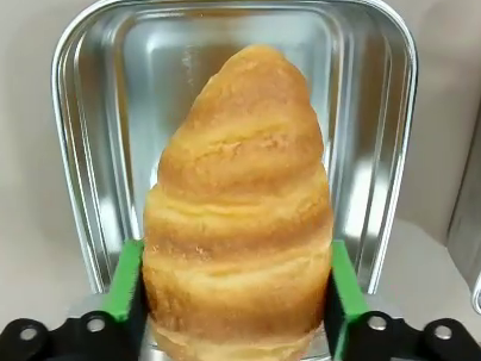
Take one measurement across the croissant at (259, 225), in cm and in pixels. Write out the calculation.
Real size: about 5.3 cm
Opposite edges: (144, 225), (332, 225)
Apparent size = 332 - 144 = 188 px
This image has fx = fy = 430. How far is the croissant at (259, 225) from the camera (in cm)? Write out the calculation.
Depth = focal length * real size / apparent size = 430 * 5.3 / 188 = 12.1 cm
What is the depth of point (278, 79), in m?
0.116
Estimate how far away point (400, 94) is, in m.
0.153
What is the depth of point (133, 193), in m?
0.213
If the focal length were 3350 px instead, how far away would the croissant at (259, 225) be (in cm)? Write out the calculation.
Depth = focal length * real size / apparent size = 3350 * 5.3 / 188 = 94.4 cm
